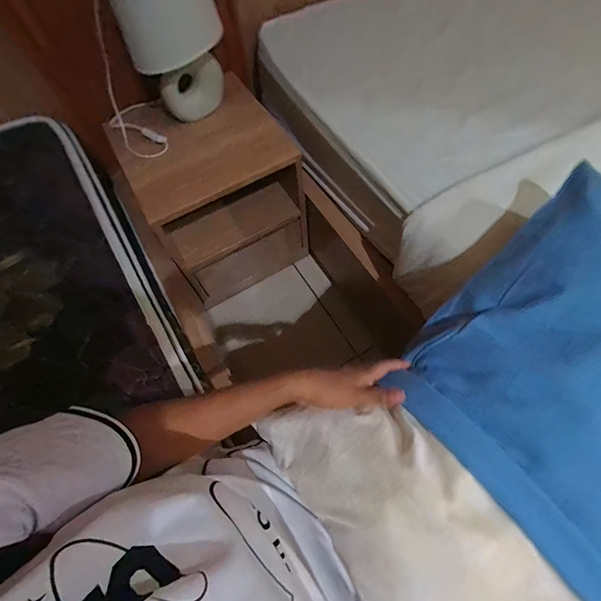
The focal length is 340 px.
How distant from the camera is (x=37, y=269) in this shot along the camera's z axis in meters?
0.688

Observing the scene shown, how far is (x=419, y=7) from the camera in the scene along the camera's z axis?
0.850 metres

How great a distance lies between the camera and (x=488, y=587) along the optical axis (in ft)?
0.959

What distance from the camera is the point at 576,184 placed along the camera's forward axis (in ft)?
1.605

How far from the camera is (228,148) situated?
0.811 meters

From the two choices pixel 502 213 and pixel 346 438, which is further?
pixel 502 213

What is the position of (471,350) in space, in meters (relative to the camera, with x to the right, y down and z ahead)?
(0.207, 0.060, 0.411)

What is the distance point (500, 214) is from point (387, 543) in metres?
0.535

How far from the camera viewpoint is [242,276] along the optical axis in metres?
1.129

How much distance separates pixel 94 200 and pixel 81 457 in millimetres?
606

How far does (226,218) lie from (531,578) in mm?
915

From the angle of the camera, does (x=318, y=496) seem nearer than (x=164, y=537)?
No

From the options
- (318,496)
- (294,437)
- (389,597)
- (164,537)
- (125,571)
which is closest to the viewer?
(125,571)

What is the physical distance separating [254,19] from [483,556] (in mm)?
1300

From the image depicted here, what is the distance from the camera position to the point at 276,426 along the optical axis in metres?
0.430

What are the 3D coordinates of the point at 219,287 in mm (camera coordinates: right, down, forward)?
(-264, -44, 1098)

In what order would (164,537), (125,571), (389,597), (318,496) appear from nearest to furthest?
(125,571) < (164,537) < (389,597) < (318,496)

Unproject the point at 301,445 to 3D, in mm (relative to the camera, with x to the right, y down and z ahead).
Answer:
(1, 174, 408)

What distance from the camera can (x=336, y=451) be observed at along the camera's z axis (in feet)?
1.254

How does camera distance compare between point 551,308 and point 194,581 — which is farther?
point 551,308

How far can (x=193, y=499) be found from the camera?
0.246 meters

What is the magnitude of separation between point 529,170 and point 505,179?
5.0cm

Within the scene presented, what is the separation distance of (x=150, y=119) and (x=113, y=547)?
41.68 inches
